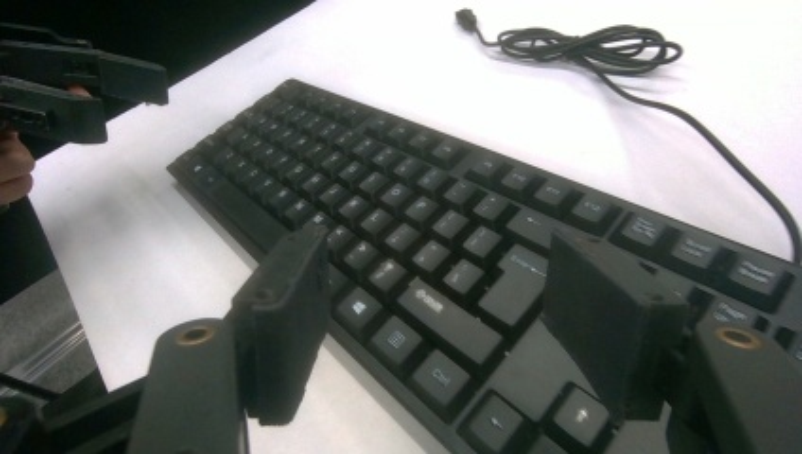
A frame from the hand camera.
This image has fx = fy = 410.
- Does the Shift key near x=466, y=337 or the keyboard near x=441, y=212 sit farther from the camera?
- The keyboard.
- Compute the real length of the Shift key near x=466, y=337. A rough figure will do.
- 4 centimeters, roughly.
- Compute the norm of the vector from the Shift key near x=466, y=337 to the keyboard near x=441, y=212. A rough figure will do.
- approx 7 centimeters
